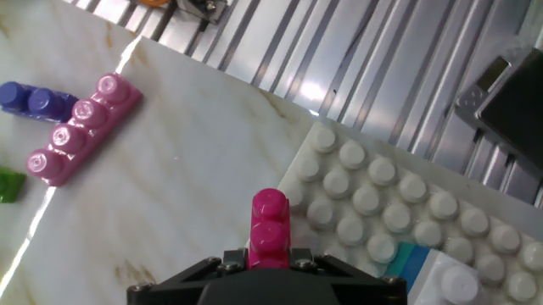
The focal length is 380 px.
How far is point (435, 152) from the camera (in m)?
0.404
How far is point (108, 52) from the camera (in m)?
0.411
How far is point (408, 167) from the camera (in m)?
0.398
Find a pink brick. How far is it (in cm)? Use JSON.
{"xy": [98, 111], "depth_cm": 36.8}
